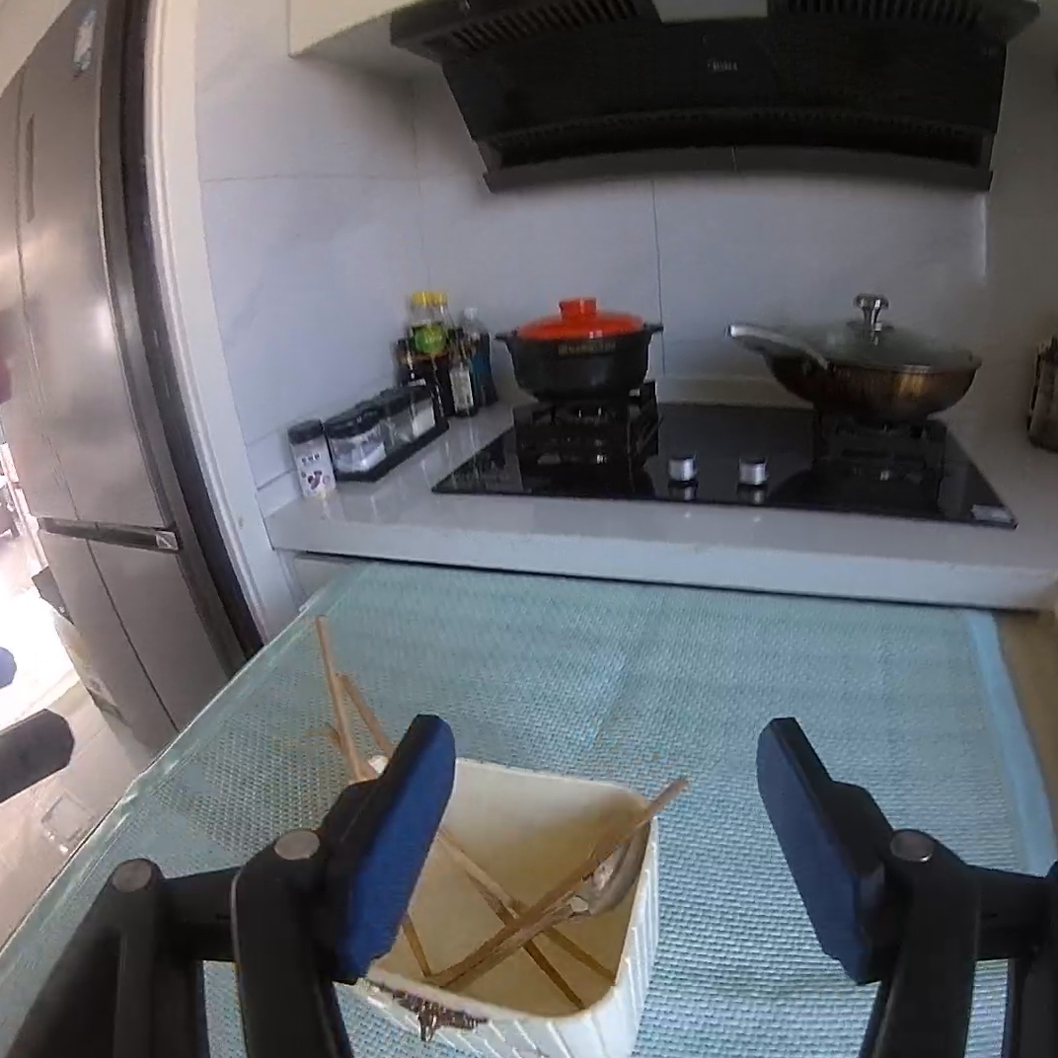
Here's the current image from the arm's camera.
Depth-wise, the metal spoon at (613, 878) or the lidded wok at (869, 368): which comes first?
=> metal spoon
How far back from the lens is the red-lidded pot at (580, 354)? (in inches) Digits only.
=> 31.5
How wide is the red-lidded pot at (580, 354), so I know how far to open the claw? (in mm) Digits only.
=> 203
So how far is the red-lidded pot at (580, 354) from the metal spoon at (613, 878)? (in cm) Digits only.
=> 69.6
